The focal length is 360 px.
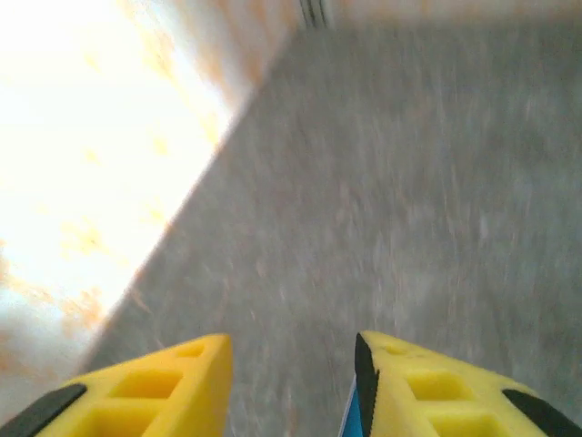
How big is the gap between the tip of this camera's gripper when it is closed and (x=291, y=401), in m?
0.27

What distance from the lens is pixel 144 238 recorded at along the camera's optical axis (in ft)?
1.52

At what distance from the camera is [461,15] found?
0.55 metres

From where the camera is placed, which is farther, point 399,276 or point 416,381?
point 399,276

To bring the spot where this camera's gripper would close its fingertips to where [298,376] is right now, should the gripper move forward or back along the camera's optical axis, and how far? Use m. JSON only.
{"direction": "forward", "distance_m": 0.248}

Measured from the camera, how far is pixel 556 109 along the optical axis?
1.365 ft

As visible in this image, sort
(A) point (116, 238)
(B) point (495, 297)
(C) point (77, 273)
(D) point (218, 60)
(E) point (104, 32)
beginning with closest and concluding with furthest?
(B) point (495, 297)
(E) point (104, 32)
(C) point (77, 273)
(A) point (116, 238)
(D) point (218, 60)

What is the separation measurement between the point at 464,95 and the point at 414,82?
7.2cm

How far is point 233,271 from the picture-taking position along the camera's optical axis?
0.42 meters

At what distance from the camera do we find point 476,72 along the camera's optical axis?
0.48 m

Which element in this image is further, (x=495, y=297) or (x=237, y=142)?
(x=237, y=142)

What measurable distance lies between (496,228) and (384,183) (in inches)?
5.10

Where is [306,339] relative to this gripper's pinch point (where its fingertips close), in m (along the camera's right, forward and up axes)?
(0.019, 0.264, -0.085)

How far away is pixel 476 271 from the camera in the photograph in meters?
0.35

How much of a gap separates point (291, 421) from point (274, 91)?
46.9 cm

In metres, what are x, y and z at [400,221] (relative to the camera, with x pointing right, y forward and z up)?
(0.127, 0.397, -0.003)

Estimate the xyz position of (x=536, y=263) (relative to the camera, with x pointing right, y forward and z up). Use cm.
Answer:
(23.6, 33.5, -4.2)

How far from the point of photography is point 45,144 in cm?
33.8

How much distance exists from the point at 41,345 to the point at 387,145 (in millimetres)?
459

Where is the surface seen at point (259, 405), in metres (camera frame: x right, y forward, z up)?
(-0.026, 0.338, -0.177)

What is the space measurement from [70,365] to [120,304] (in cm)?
8.3

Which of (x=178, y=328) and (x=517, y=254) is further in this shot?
(x=178, y=328)

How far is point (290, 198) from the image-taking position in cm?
45.7

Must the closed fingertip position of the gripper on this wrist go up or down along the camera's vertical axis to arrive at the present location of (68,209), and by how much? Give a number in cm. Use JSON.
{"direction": "up", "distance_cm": 4.5}

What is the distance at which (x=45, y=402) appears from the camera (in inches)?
2.46

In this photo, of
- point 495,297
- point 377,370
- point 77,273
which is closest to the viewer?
point 377,370

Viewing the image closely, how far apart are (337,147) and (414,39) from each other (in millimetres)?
238
